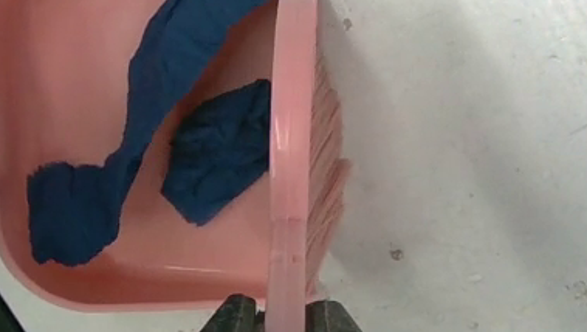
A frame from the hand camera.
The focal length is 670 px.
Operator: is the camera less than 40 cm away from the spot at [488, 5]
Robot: yes
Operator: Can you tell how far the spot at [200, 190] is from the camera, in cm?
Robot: 25.8 cm
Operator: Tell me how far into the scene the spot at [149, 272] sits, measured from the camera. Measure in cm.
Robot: 27.6 cm
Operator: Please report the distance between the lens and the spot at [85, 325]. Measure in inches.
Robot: 13.0 in
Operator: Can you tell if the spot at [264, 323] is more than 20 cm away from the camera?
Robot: no
